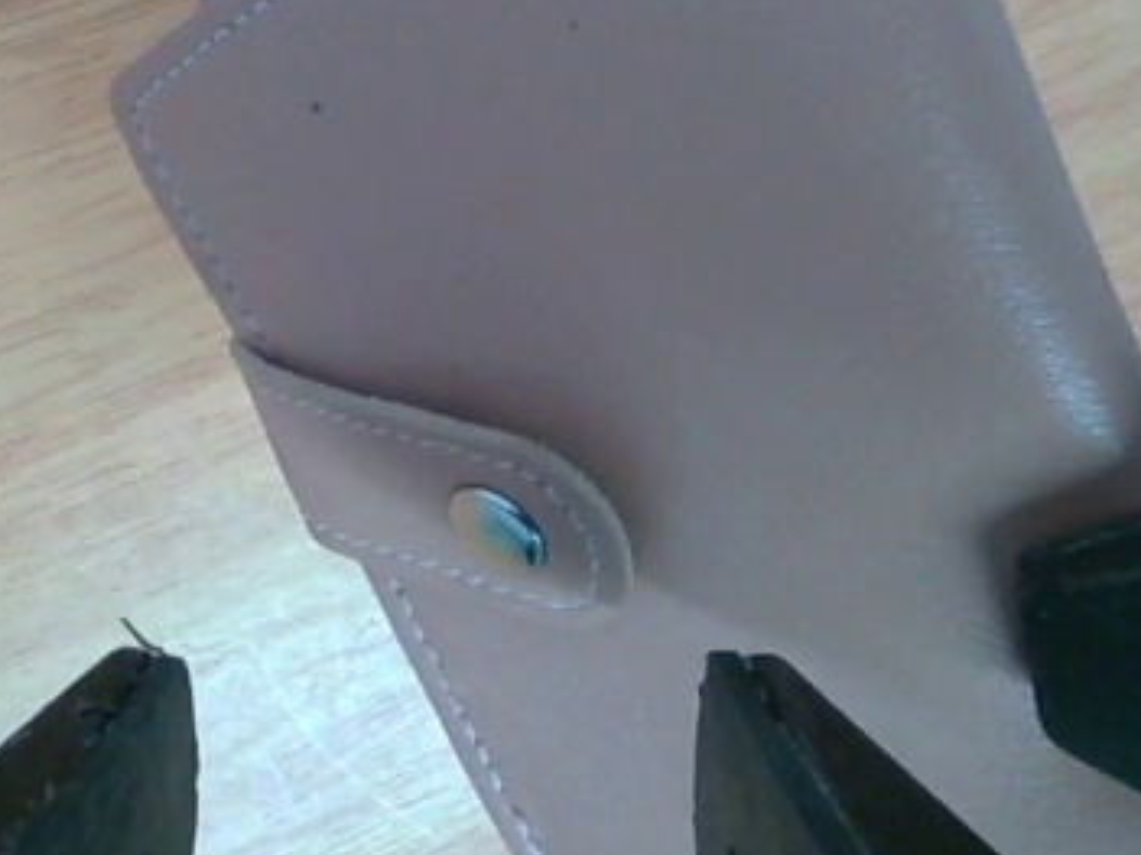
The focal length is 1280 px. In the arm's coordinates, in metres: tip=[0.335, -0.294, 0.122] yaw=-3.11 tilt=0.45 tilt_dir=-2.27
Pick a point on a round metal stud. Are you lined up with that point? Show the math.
Round metal stud: at (495, 525)
Going straight down, the gripper lands at: (342, 566)
Gap right in the image ≈ 0.009 m
Gap up in the image ≈ 0.010 m
Image right, in the arm's axes = (cos(yaw), sin(yaw)) = (cos(-3.11), sin(-3.11)) = (-1.000, -0.032)
Image up, in the arm's axes = (-sin(yaw), cos(yaw)) = (0.032, -1.000)
Move = gap right × image right + gap up × image up = 0.009 × (-1.000, -0.032) + 0.010 × (0.032, -1.000) = (-0.009, -0.010) m
New position = tip + move = (0.335, -0.294) + (-0.009, -0.010) = (0.326, -0.304) m
Distance to move = √((-0.009)² + (-0.010)²) = 0.013 m
Lined up (within 0.02 m)? 0.013 < 0.02, so yes
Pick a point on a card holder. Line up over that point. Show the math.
Card holder: at (590, 134)
Going straight down, the gripper lands at: (342, 566)
Gap right in the image ≈ 0.010 m
Gap up in the image ≈ 0.044 m
Image right, in the arm's axes = (cos(yaw), sin(yaw)) = (cos(-3.11), sin(-3.11)) = (-1.000, -0.032)
Image up, in the arm's axes = (-sin(yaw), cos(yaw)) = (0.032, -1.000)
Move = gap right × image right + gap up × image up = 0.010 × (-1.000, -0.032) + 0.044 × (0.032, -1.000) = (-0.009, -0.044) m
New position = tip + move = (0.335, -0.294) + (-0.009, -0.044) = (0.326, -0.338) m
Distance to move = √((-0.009)² + (-0.044)²) = 0.045 m
Lined up to begin with (within 0.02 m)? 0.045 ≥ 0.02, so no
